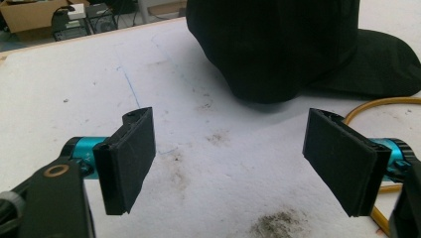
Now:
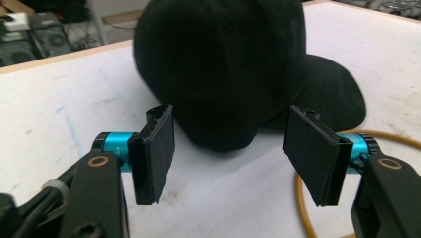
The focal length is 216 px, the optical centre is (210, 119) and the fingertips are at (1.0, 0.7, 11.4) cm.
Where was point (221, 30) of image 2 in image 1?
out of view
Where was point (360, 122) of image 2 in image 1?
[417, 91]
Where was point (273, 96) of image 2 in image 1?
[321, 52]
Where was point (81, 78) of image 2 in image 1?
[136, 46]
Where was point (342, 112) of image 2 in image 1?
[394, 80]
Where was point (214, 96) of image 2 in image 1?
[263, 47]
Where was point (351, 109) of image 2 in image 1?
[406, 78]
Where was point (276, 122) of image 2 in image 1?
[321, 82]
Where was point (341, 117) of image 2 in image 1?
[393, 85]
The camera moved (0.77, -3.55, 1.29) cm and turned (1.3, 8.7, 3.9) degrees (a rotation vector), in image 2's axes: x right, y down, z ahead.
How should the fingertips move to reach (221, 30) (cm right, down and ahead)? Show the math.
In image 1: out of view, so can't triangulate
Depth by eye ≈ 13.9 cm
Right of the camera = (x − centre x) × depth ÷ focal length = (221 − 210) × 13.9 ÷ 216 = 0.7 cm
Down from the camera = (y − centre y) × depth ÷ focal length = (30 − 119) × 13.9 ÷ 216 = -5.7 cm
Offset = (right, down, depth) − fingertips = (0.7, -5.7, 13.9) − (1.0, 0.7, 11.4) = (-0.3, -6.4, 2.5) cm
Between the fingers? no
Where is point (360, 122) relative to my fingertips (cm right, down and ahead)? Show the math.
In image 1: (417, 91)
Lens distortion: small
With the camera's turn undone = (417, 91) rotated by (-1.3, -8.7, -3.9) degrees = (359, 88)
Shift in y = 88 − 122 = -34 px
Pixels from centre = 88 − 119 = -31 px
Depth = (focal length × move down − pixels from centre × move ahead) ÷ shift = (216 × (-3.55) − (-31) × 1.29) ÷ (-34) = (-766.8 − (-39.99)) ÷ (-34) = -726.81 ÷ (-34) = 21.4 cm
Right of the camera = (x − centre x) × depth ÷ focal length = (360 − 210) × 21.4 ÷ 216 = 14.9 cm
Down from the camera = (y − centre y) × depth ÷ focal length = (122 − 119) × 21.4 ÷ 216 = 0.3 cm
Offset = (right, down, depth) − fingertips = (14.9, 0.3, 21.4) − (1.0, 0.7, 11.4) = (13.9, -0.4, 10.0) cm
Between the fingers? no
